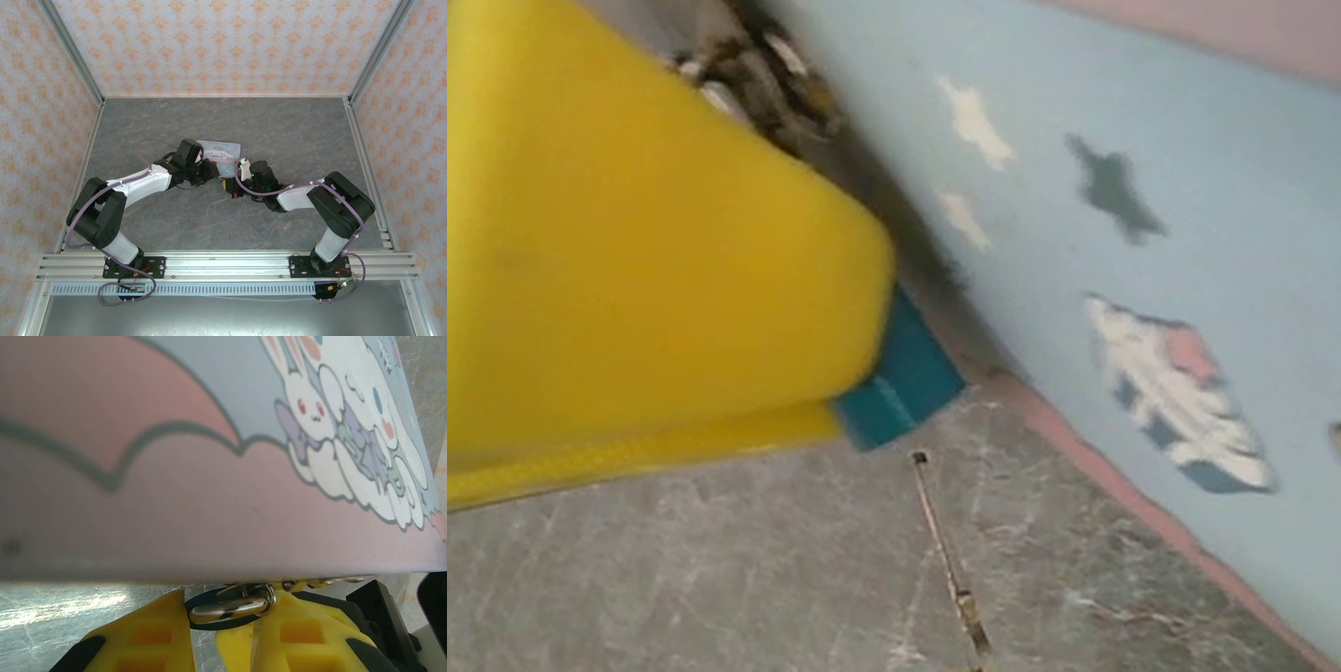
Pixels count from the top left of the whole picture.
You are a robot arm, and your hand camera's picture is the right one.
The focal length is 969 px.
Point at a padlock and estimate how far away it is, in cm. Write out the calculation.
Location: (895, 384)
Opposite edges: (836, 409), (934, 337)
Apparent size = sqrt((934 - 836)^2 + (409 - 337)^2) = 122 px
Actual size ≈ 1.1 cm
Distance from the camera = focal length * actual size / apparent size = 969 * 1.1 / 122 = 8.7 cm
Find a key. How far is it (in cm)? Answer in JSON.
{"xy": [949, 557], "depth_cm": 17.3}
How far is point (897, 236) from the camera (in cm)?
9.2
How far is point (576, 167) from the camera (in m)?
0.062
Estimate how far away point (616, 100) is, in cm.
6.4
